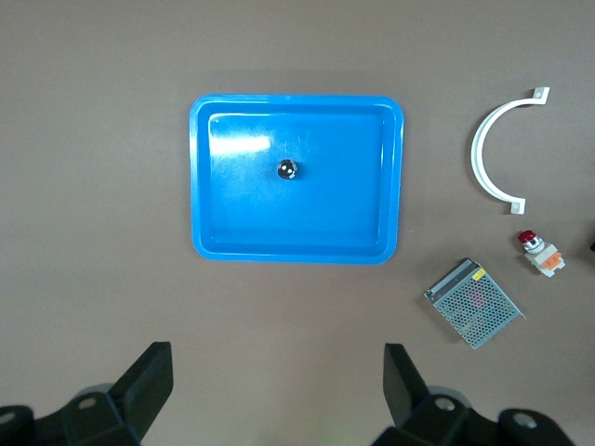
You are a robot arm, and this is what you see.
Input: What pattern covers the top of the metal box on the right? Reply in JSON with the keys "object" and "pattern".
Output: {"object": "metal box", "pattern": "grid of small holes"}
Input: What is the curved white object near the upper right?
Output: It looks like a white C-shaped handle or bracket with a flat tab at each end.
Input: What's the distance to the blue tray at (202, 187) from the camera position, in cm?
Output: It's 58.7 centimetres away.
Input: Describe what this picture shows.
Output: A gripper's black fingers reach in over a plain grey-brown surface holding a blue tray with a small round black item in it, a curved white part, a small part with a red top and a perforated metal box.
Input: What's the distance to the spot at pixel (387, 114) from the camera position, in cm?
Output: I'd estimate 56.1 centimetres.
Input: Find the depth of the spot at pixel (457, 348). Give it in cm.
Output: Depth: 63.7 centimetres.
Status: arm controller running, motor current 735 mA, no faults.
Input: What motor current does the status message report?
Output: 735 mA
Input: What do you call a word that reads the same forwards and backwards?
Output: A word that reads the same in both directions is called a palindrome.
